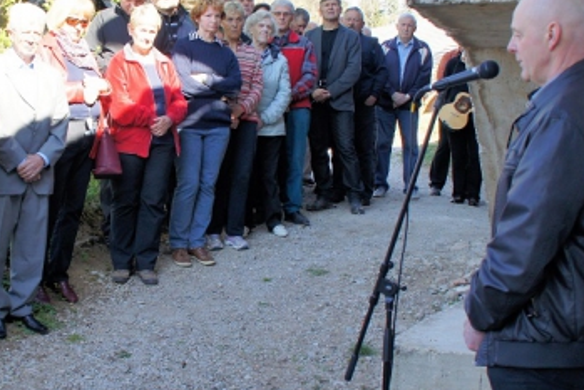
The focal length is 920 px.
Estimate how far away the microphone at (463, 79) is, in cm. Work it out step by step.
Edge pixels: (418, 91), (499, 70)
Physical size parallel to the image plane ~ 28.8 cm
Size in the image = sqrt((499 - 418)**2 + (91 - 70)**2) = 84 px
Distance from the camera = focal length * physical size / size in the image = 920 * 28.8 / 84 = 315.4 cm
